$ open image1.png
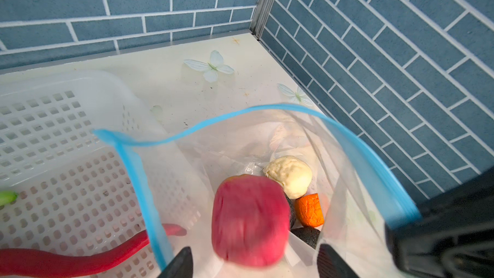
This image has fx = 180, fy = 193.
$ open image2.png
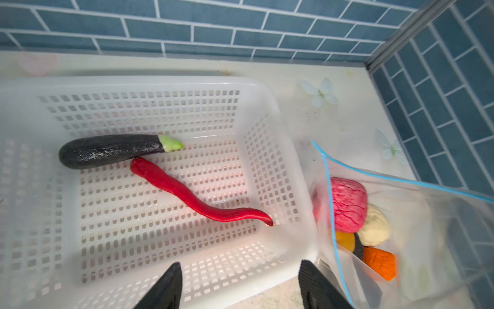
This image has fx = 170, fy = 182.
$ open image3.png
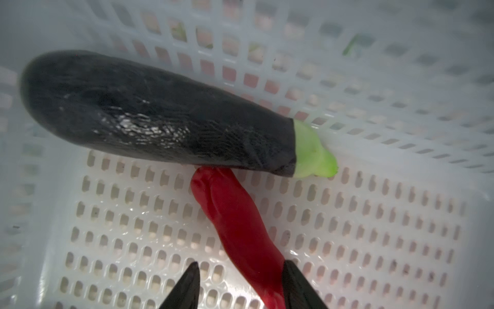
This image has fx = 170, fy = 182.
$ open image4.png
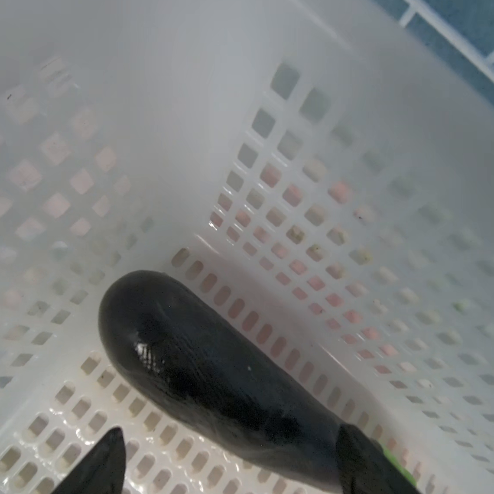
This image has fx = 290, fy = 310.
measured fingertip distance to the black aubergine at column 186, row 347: 3.2 cm
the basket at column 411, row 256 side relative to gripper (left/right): right
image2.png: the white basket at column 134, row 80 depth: 22.1 cm
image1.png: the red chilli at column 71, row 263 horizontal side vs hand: left
